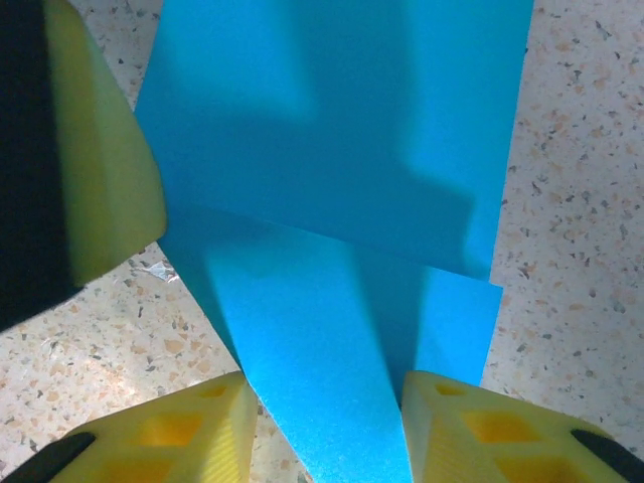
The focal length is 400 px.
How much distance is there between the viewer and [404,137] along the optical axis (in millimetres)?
114

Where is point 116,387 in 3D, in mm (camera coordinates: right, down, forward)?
(-59, 41, 112)

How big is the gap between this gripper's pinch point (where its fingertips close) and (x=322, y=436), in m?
0.017

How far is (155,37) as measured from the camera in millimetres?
113

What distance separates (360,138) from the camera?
11.3 cm

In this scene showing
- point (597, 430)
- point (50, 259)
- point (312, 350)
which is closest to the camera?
point (50, 259)

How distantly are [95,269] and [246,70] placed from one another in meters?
0.087

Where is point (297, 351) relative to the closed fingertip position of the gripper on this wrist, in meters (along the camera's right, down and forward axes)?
(-0.008, -0.007, 0.008)

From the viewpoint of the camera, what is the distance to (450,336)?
4.00 inches

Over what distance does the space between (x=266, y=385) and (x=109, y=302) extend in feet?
0.174

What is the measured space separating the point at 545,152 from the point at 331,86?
6.8 cm

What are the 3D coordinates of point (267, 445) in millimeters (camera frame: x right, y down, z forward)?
(-16, 57, 111)

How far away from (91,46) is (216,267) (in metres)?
0.059

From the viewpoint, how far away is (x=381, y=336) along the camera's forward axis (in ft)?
0.331

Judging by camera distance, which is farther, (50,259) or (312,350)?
(312,350)

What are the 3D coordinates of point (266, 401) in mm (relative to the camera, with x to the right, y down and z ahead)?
(-15, 41, 102)

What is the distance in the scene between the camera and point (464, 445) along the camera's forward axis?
0.197 feet

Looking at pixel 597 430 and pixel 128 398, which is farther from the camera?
pixel 128 398

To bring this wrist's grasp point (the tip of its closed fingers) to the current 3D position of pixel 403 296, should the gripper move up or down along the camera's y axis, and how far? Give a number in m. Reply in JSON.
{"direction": "up", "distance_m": 0.022}

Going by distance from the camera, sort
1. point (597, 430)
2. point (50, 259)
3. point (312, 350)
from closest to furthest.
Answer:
point (50, 259) → point (597, 430) → point (312, 350)

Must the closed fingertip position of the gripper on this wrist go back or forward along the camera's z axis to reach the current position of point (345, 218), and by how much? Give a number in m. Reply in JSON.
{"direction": "forward", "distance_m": 0.019}

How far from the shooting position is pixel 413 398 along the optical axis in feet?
0.274

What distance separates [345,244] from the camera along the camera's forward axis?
0.333 ft

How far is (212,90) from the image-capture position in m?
0.113

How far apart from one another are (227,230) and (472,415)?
2.70 inches

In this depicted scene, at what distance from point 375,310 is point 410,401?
0.93 inches

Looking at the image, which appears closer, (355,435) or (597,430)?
(597,430)
